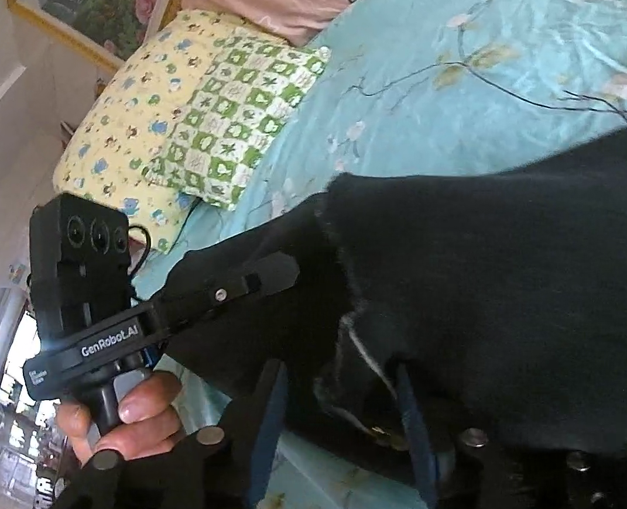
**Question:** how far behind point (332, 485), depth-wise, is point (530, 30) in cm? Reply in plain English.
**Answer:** The distance from the camera to point (530, 30) exceeds that to point (332, 485) by 6.1cm.

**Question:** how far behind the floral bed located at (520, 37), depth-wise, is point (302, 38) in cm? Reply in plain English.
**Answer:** The distance from the camera to point (302, 38) exceeds that to the floral bed located at (520, 37) by 44.1cm.

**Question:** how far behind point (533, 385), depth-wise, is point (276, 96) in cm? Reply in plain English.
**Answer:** The distance from the camera to point (276, 96) exceeds that to point (533, 385) by 50.6cm.

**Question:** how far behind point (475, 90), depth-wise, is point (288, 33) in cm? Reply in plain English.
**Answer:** The distance from the camera to point (288, 33) exceeds that to point (475, 90) by 42.4cm.

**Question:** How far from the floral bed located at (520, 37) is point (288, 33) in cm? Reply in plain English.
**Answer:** The distance of point (288, 33) from the floral bed located at (520, 37) is about 56.4cm.

